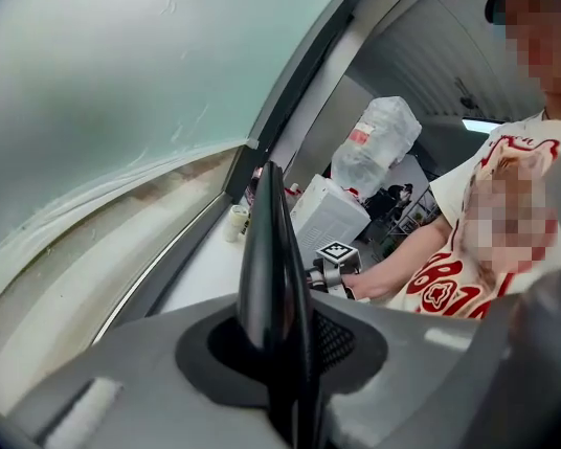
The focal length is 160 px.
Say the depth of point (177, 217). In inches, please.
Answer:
Point (177, 217) is at a depth of 23.7 inches.
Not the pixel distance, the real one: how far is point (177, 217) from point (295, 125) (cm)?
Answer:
Taking depth into account, point (177, 217) and point (295, 125) are 153.9 centimetres apart.
